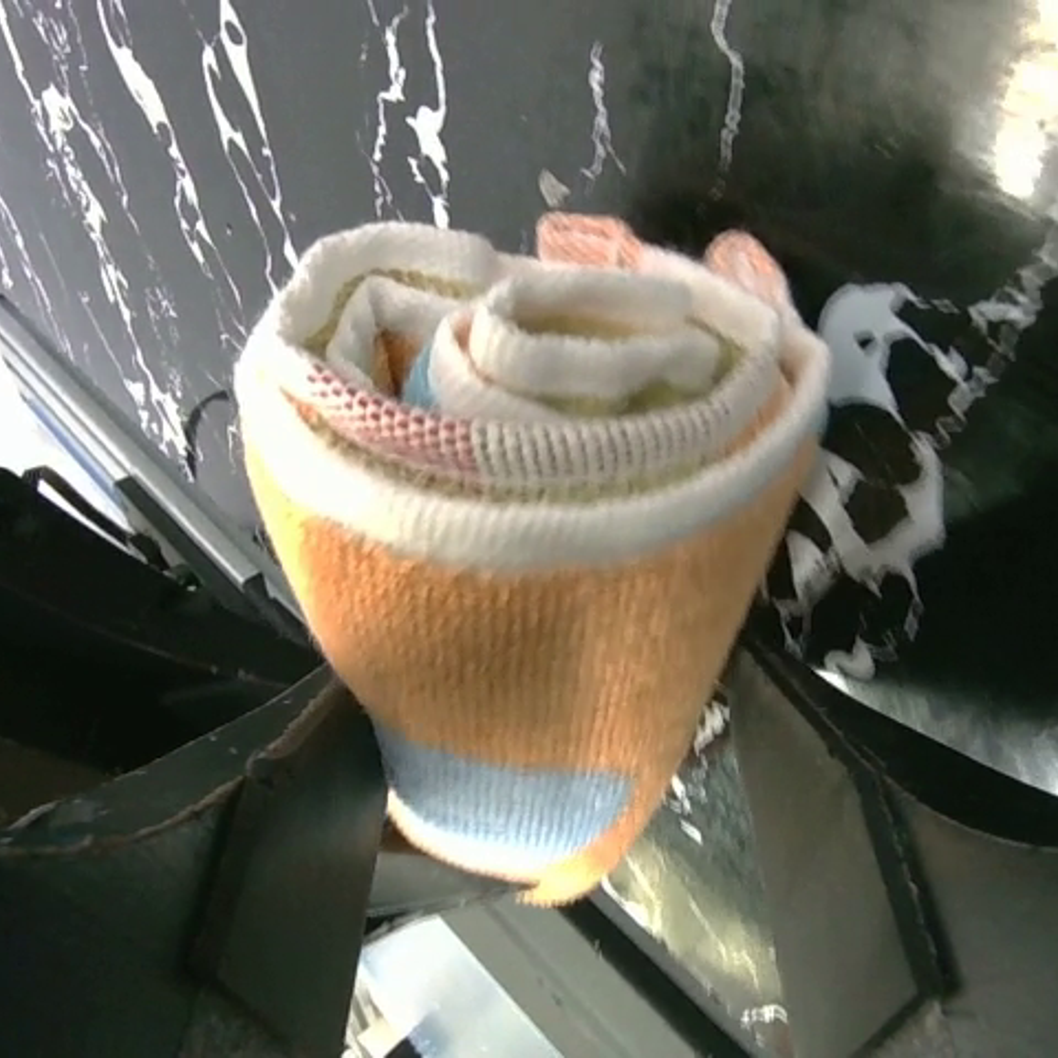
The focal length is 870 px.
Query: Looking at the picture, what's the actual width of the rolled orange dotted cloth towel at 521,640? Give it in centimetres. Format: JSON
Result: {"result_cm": 6.3}
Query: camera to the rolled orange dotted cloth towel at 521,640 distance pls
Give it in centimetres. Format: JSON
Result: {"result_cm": 9.2}
